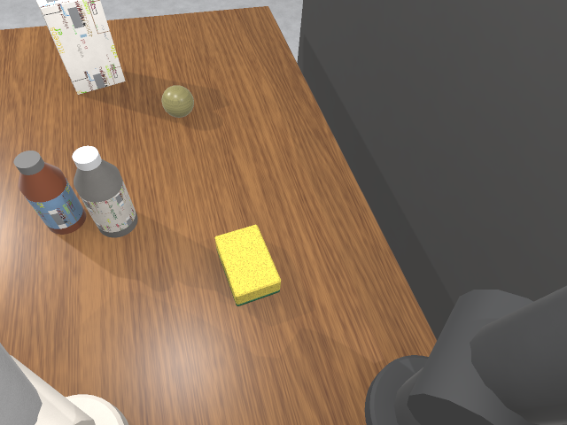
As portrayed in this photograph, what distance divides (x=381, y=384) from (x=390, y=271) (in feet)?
0.577

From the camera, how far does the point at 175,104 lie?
72.2cm

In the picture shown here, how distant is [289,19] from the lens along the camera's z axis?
7.837 feet

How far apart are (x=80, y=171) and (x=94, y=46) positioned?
0.340 m

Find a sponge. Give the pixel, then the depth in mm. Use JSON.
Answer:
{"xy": [247, 265], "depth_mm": 555}

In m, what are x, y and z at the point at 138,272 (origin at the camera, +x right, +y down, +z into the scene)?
(-0.204, 0.084, 0.578)

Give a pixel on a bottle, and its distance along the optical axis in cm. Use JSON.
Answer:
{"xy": [49, 193], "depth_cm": 53.7}

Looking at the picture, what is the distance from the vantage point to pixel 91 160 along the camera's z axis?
50.0 centimetres

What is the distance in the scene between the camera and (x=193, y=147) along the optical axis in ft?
2.371

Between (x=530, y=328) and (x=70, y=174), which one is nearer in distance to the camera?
(x=530, y=328)

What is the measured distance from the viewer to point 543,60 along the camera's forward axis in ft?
1.352

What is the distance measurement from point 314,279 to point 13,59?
0.757 metres

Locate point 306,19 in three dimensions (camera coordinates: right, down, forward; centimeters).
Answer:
(6.0, -49.3, 104.0)

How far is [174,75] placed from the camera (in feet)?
2.739

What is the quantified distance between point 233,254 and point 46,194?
0.832 feet

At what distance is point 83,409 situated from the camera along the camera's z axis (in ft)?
1.454

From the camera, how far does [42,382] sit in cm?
33.7

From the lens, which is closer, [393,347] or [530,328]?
[530,328]

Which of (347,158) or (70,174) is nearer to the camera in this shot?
(70,174)

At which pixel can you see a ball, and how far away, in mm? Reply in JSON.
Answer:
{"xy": [177, 101], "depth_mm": 721}
